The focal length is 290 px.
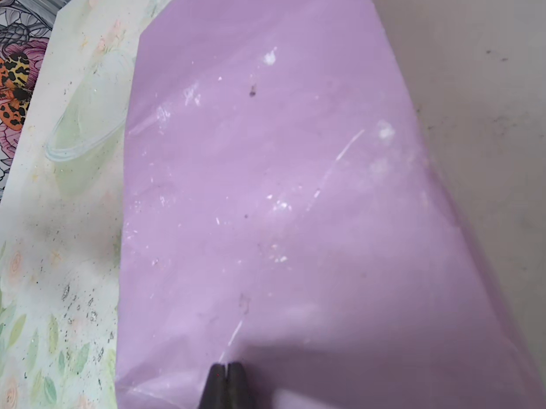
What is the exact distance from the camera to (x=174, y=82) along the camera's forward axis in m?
0.149

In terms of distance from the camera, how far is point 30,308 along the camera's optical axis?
0.337 meters

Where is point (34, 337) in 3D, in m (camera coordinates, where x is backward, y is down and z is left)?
(-0.316, 0.153, 0.293)

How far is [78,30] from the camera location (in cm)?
47.0

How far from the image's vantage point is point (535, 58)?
14.9 cm

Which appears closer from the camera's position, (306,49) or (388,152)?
(388,152)

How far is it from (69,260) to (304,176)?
33.6 centimetres

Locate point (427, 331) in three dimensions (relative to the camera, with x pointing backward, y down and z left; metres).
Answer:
(-0.082, 0.031, -0.038)

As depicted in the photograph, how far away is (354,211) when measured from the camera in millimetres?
92

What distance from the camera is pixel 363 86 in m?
0.099

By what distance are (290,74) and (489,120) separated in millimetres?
98

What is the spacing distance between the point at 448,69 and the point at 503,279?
0.316ft

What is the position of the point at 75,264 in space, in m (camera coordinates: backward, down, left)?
(-0.303, 0.064, 0.227)

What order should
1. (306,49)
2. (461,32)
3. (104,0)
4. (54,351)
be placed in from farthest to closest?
(104,0) → (54,351) → (461,32) → (306,49)

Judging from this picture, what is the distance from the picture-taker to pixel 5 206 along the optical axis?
1.565 ft

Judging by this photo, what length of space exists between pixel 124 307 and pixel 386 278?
111 mm

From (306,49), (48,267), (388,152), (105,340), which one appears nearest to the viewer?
(388,152)

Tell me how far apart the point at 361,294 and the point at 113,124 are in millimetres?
345

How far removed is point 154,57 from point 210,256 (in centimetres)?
12.3

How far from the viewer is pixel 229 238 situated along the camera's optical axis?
0.359ft

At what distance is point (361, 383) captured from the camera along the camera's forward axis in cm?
8.3

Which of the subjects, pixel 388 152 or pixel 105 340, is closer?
pixel 388 152

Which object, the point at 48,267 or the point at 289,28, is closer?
the point at 289,28
